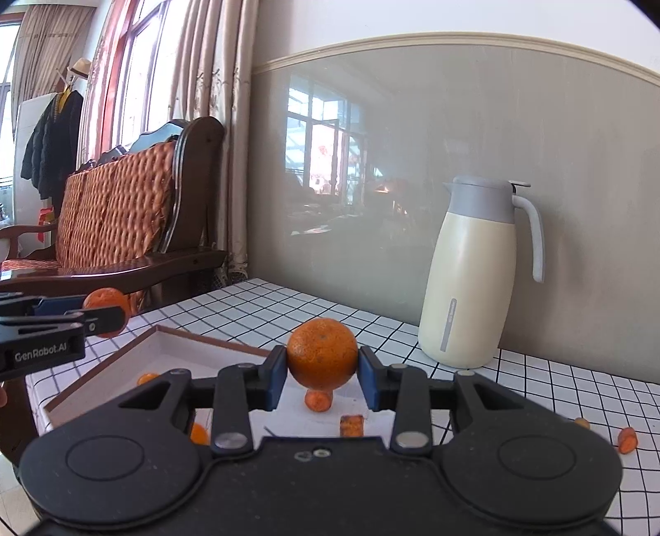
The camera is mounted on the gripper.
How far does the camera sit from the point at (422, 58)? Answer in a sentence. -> Relative to the camera, the point at (422, 58) sits at a depth of 17.7 inches.
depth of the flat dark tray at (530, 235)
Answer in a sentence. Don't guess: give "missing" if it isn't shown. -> missing
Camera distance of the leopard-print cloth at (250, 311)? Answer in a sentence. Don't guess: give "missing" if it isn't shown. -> missing
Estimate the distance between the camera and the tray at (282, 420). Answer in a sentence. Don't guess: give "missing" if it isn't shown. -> From the viewpoint of this photo, the tray at (282, 420) is 11.7 inches away.
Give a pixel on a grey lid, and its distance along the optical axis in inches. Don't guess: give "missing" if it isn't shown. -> (481, 199), 13.8 inches
